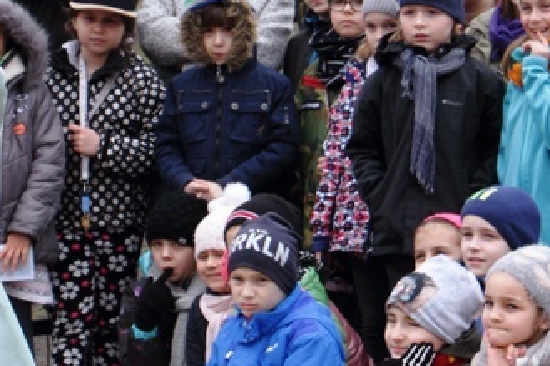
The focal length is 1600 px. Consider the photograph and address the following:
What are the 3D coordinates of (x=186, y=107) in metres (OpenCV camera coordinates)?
(-0.34, -0.29, 6.21)

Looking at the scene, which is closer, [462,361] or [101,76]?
[462,361]

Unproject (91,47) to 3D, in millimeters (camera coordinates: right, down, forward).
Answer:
(-732, -539, 6352)

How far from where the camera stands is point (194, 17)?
6247 mm

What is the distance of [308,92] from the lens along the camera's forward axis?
6.34 meters

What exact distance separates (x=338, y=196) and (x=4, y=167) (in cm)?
130

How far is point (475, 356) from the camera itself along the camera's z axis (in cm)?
476

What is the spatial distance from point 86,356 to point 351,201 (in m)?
1.33

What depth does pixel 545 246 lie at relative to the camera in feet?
15.9

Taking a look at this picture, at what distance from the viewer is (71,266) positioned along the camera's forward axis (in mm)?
6326

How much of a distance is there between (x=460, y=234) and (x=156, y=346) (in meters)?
1.42

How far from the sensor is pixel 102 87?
639 centimetres

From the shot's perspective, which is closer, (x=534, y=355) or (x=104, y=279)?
(x=534, y=355)

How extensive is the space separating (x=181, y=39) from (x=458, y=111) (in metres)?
1.38

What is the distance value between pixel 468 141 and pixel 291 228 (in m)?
0.69

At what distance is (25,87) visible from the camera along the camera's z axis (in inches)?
245

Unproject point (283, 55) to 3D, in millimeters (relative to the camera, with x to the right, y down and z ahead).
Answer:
(35, -533, 6692)

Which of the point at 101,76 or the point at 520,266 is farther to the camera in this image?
the point at 101,76

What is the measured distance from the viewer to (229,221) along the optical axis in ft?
18.6

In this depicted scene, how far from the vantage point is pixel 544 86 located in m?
5.31

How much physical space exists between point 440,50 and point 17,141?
1694mm
